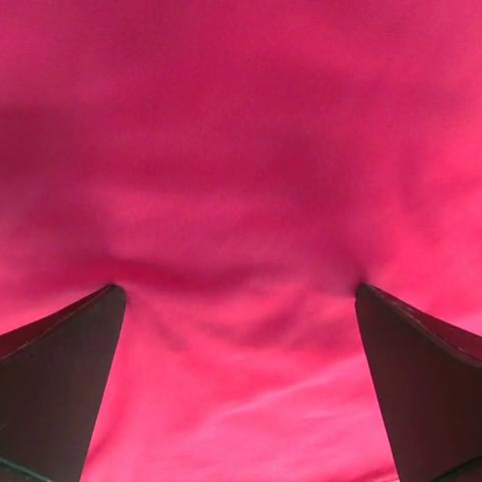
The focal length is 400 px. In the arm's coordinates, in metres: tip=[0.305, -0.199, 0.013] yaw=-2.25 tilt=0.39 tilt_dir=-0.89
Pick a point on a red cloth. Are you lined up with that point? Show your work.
Red cloth: pixel (227, 160)
Where the gripper would land: (237, 293)
Error right in the picture: about -0.002 m
Error up in the picture: about 0.051 m
Picture right, in the arm's axes = (cos(yaw), sin(yaw)) = (cos(-2.25), sin(-2.25)) = (-0.628, -0.778)
Picture up, in the arm's axes = (-sin(yaw), cos(yaw)) = (0.778, -0.628)
Move = error right * picture right + error up * picture up = -0.002 * (-0.628, -0.778) + 0.051 * (0.778, -0.628) = (0.041, -0.030) m
Goal = tip + move = (0.305, -0.199) + (0.041, -0.030) = (0.346, -0.229) m
Distance to move = sqrt(0.041^2 + (-0.030)^2) = 0.051 m
Lined up (within 0.02 m)? 0.051 >= 0.02, so no
